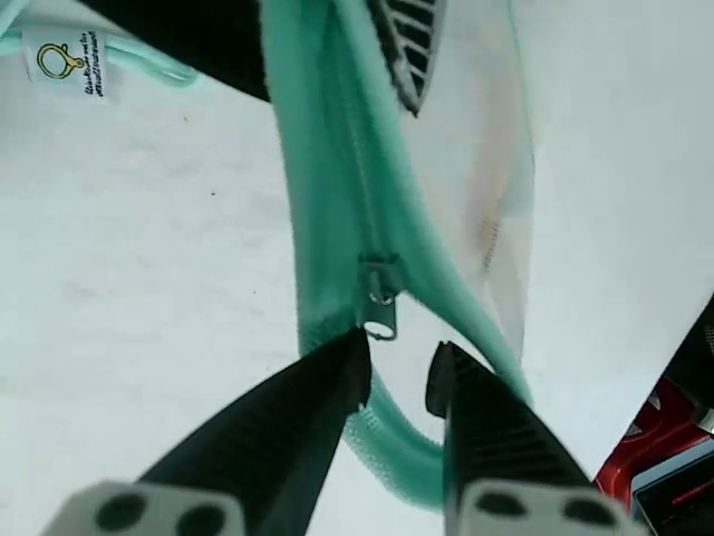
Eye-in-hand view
I want to know how far pixel (75, 377) is from pixel (132, 449).
a: 6 centimeters
b: 12 centimeters
a
What is the true 3D distance from pixel (652, 118) to pixel (523, 40)?
a: 8 centimeters
b: 2 centimeters
c: 4 centimeters
a
How far are pixel (256, 108) and pixel (222, 260) from each other?
a: 4 centimeters
b: 7 centimeters
b
